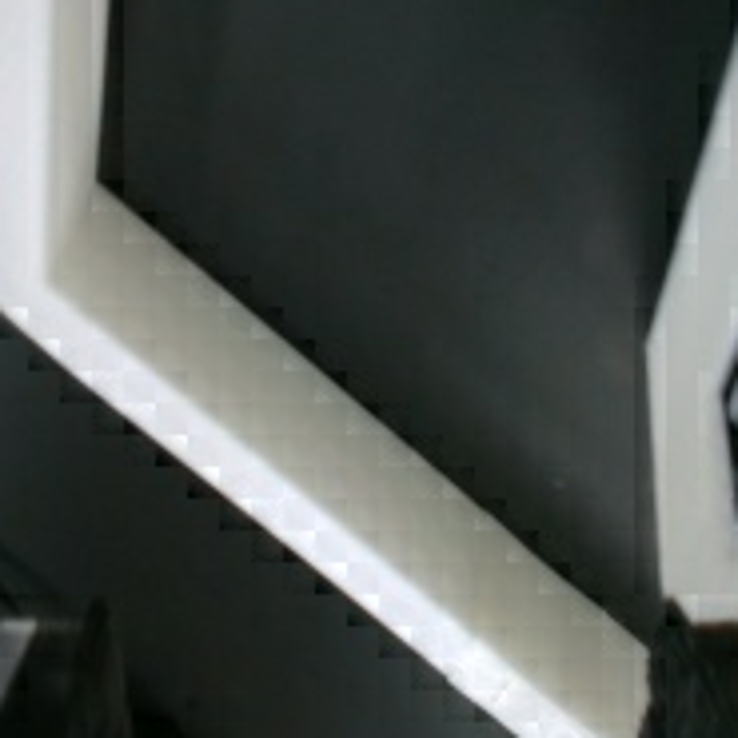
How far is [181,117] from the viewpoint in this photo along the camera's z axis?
19.3 cm

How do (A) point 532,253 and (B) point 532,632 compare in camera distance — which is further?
(B) point 532,632

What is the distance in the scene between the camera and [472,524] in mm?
231

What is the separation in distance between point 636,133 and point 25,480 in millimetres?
287

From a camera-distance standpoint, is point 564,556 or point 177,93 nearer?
point 177,93

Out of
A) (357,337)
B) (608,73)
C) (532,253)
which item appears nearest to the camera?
(608,73)

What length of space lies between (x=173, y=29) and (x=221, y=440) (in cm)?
7.3

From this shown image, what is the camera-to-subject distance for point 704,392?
0.471ft

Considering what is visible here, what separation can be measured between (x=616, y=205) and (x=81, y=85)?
15.4 centimetres

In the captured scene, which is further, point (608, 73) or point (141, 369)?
point (141, 369)

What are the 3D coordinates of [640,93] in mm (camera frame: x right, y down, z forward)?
(67, -38, 156)

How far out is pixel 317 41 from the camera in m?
0.171

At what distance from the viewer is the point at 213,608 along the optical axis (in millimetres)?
316

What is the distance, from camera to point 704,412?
142 millimetres

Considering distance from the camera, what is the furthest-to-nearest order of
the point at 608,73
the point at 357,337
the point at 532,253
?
1. the point at 357,337
2. the point at 532,253
3. the point at 608,73

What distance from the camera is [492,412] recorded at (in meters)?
0.213

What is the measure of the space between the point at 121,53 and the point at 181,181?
28mm

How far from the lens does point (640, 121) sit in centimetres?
15.9

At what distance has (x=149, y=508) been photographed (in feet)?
0.958

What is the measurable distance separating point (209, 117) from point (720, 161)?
0.454ft

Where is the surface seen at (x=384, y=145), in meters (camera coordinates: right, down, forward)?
(0.005, -0.036, 0.180)

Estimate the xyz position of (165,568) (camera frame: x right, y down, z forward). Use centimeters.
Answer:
(-10.0, 5.5, 31.1)

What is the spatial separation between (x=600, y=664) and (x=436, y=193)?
0.121 meters
